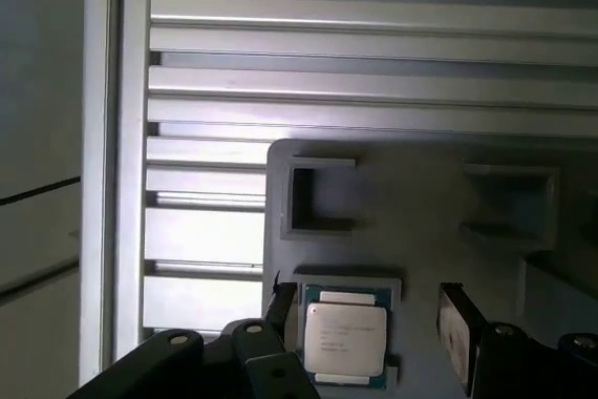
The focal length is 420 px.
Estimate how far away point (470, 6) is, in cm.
22.8
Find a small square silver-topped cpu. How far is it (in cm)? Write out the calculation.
Position in the image: (346, 335)
Endpoints: (304, 337), (385, 342)
Apparent size = √((385 − 304)² + (342 − 337)²) = 81 px
Real size ≈ 4.2 cm
Depth = focal length × real size ÷ apparent size = 420 × 4.2 ÷ 81 = 21.8 cm
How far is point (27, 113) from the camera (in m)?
1.068
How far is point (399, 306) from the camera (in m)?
0.217
